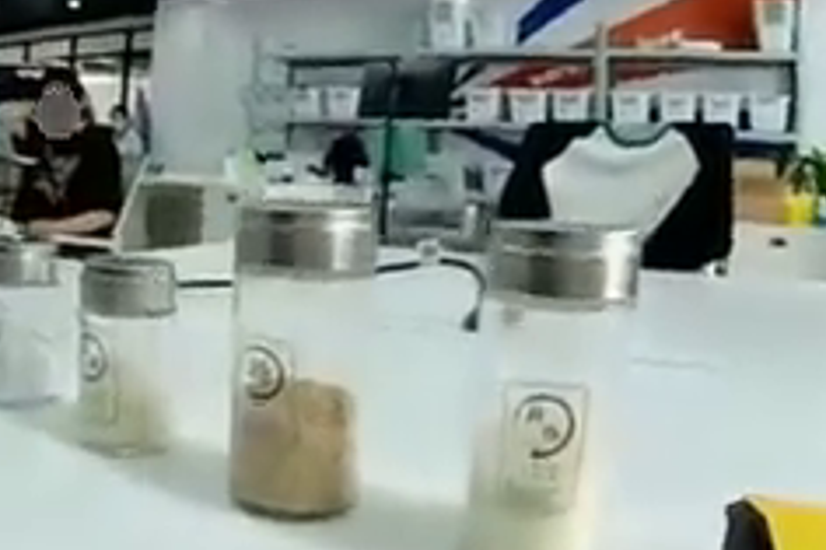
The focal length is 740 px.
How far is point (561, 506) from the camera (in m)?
0.214
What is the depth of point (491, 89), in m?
5.303
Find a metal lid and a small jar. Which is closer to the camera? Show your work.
Metal lid: at (537, 257), depth ~ 21.8 cm
Small jar: at (302, 250), depth ~ 25.9 cm
Depths: 21.8 < 25.9
Closer: metal lid
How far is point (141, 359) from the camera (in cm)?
31.2
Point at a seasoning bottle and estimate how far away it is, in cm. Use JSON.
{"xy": [124, 415], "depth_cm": 31.0}
